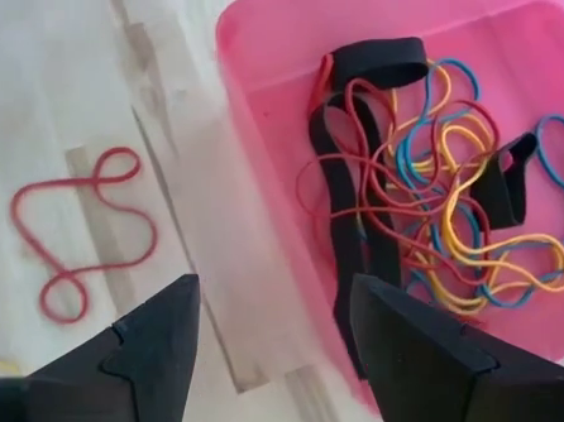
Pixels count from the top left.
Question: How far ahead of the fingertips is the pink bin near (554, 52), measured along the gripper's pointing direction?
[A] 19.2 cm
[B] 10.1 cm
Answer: [A] 19.2 cm

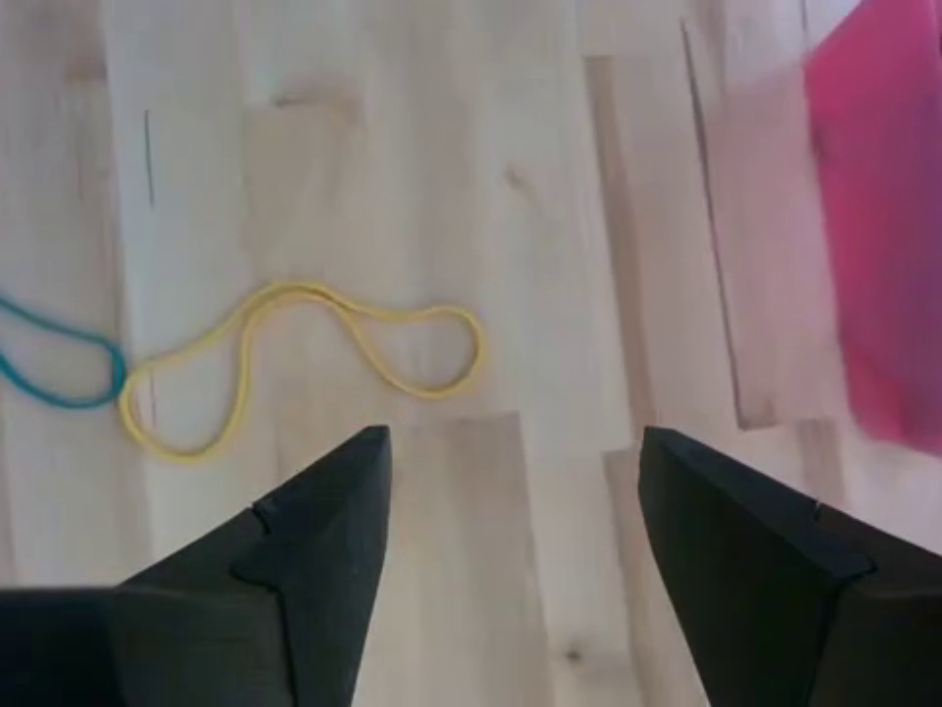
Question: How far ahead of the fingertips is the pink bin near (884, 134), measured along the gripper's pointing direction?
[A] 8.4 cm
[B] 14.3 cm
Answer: [B] 14.3 cm

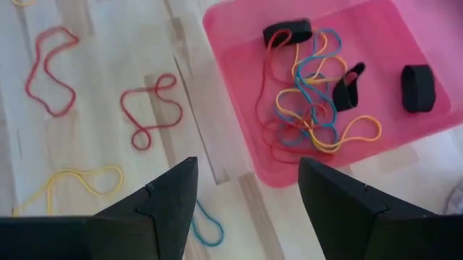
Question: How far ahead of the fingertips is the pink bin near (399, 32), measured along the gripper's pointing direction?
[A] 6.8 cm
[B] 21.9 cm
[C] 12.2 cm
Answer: [B] 21.9 cm

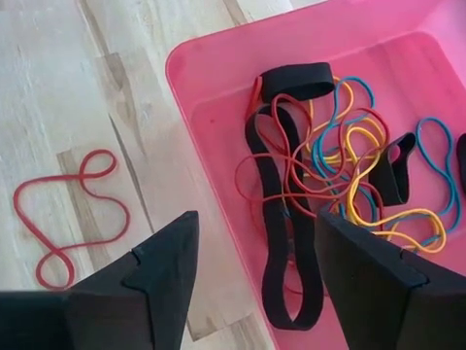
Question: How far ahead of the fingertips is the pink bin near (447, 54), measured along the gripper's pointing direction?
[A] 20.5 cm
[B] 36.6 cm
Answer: [A] 20.5 cm

